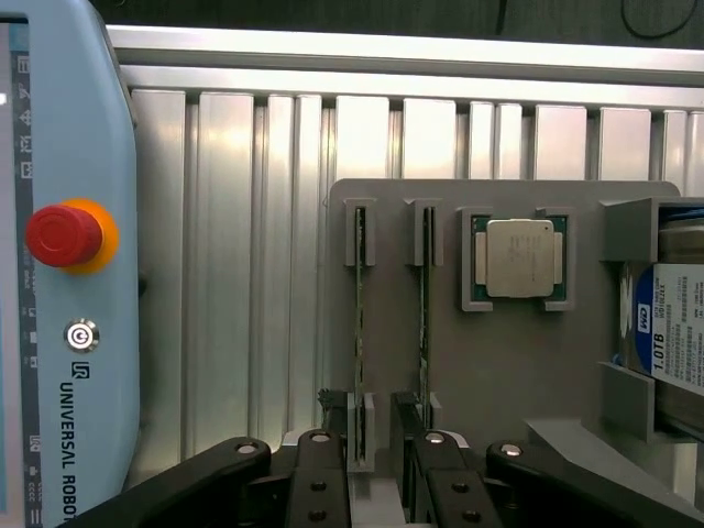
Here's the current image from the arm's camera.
The estimated depth of the grey holder tray at (518, 373) from the camera is 25.4 centimetres.
Of the spot at pixel (318, 442) and the blue teach pendant at (65, 276), the one sitting further away is the blue teach pendant at (65, 276).
Along the camera's viewing axis, the hard drive at (673, 329) is 20.9 centimetres out.
The distance from the camera to the slatted metal table at (231, 220) is 25.4 centimetres.
Taking depth into account, the slatted metal table at (231, 220) and the hard drive at (673, 329) are 23.9 centimetres apart.
The square silver processor chip at (520, 257) appears at a camera distance of 23.8 centimetres.
